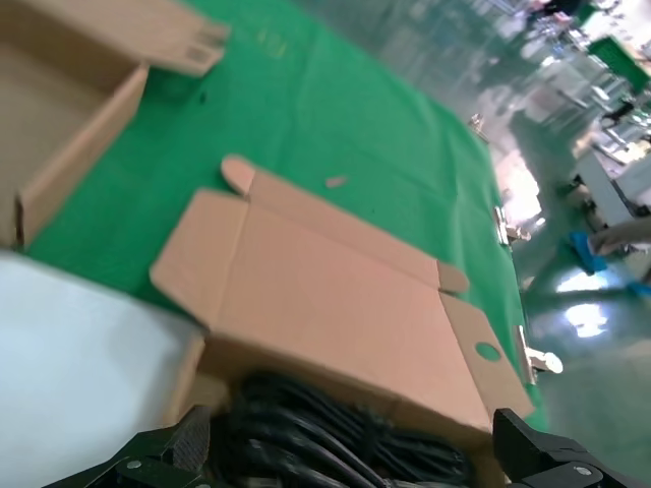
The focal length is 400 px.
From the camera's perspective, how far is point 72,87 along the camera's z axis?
35.0 cm

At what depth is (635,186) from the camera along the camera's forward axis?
2.960 m

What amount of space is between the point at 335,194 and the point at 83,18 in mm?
287

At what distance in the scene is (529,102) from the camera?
13.892ft

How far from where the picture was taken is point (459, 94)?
128.51 inches

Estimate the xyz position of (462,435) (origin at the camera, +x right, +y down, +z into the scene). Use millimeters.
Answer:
(103, 145, 303)

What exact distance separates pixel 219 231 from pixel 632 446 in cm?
255.0

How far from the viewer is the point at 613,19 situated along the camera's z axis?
17.717 ft

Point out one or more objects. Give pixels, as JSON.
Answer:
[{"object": "black power cords", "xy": [337, 437]}]

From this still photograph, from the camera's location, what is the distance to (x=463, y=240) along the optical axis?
545mm

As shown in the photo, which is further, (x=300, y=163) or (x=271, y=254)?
(x=300, y=163)

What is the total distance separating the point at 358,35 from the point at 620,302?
2.679m

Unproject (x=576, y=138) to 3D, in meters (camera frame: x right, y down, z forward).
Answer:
(2.699, -1.171, 4.287)

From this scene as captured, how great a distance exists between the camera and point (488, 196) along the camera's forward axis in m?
0.649

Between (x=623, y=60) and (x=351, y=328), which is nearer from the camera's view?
(x=351, y=328)

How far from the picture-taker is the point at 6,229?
247 millimetres

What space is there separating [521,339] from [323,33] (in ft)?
1.838

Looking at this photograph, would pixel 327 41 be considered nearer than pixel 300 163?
No
